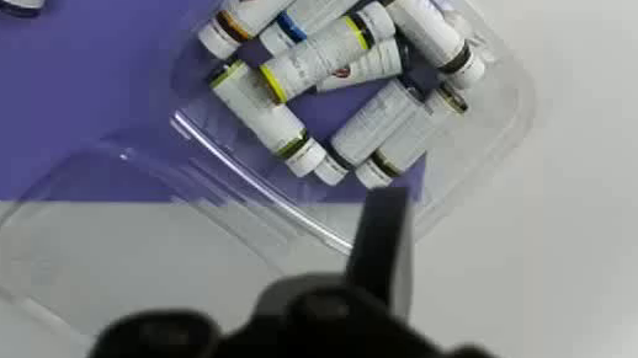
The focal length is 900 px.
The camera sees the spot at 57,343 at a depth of sixty-one centimetres.
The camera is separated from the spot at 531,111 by fifty-seven centimetres.
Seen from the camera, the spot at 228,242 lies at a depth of fifty-nine centimetres.
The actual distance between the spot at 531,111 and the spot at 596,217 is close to ten centimetres.
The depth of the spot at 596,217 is sixty-one centimetres.
